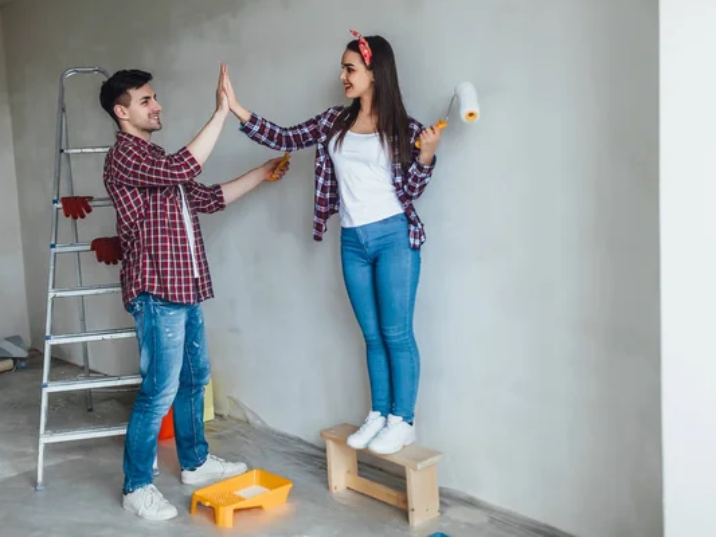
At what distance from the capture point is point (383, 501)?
10.0 ft

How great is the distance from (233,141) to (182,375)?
1.20 metres

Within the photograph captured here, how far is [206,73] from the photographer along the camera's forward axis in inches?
155

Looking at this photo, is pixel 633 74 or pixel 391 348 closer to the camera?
pixel 633 74

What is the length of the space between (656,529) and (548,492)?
0.39 metres

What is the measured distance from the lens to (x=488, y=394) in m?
2.86

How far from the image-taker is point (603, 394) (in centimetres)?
252

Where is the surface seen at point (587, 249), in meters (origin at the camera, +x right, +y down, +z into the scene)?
(0.71, -0.06, 2.51)

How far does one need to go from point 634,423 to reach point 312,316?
1.55 metres

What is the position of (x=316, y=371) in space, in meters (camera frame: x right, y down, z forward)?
(-0.18, 0.46, 3.59)

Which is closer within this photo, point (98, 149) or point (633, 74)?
point (633, 74)

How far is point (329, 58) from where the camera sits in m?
3.29

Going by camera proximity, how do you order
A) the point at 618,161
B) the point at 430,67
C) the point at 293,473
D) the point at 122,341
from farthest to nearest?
the point at 122,341, the point at 293,473, the point at 430,67, the point at 618,161

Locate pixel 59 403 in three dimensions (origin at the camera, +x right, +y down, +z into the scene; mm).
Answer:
(-1676, 759, 4535)

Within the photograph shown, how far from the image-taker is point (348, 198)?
291 cm

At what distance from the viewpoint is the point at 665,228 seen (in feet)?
6.55

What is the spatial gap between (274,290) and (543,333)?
1481mm

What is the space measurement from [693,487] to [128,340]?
3.62m

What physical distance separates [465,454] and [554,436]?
16.1 inches

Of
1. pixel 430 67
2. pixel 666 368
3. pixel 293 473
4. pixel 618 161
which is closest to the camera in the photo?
pixel 666 368

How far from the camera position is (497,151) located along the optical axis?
2.71 m

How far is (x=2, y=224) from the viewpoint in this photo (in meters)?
5.85
